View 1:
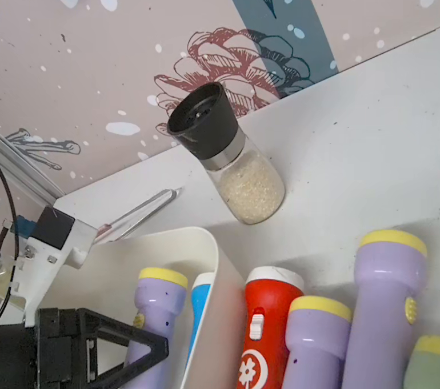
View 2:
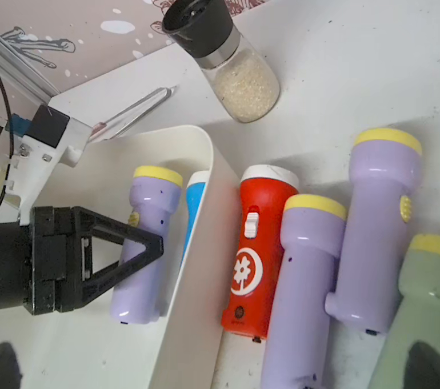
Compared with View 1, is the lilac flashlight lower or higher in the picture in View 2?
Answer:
higher
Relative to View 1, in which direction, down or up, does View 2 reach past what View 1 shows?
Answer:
down
